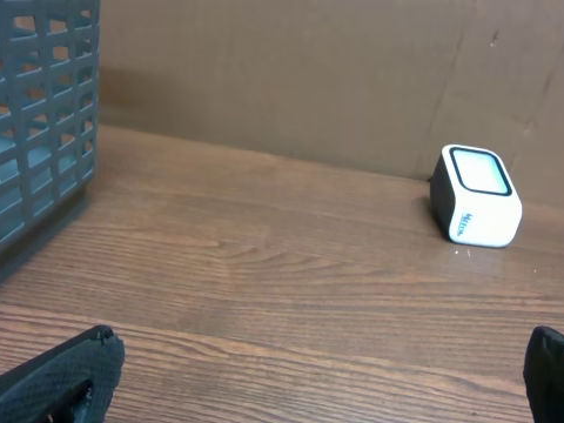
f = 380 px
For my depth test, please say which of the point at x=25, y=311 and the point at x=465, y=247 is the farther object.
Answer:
The point at x=465, y=247.
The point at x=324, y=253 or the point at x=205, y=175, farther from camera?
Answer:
The point at x=205, y=175.
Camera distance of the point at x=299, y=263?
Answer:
39.2cm.
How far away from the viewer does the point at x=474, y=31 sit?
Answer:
50.2cm.
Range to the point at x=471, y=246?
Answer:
46.1cm.
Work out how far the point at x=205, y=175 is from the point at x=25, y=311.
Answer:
27.5cm.
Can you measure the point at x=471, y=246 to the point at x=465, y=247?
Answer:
1.1cm.
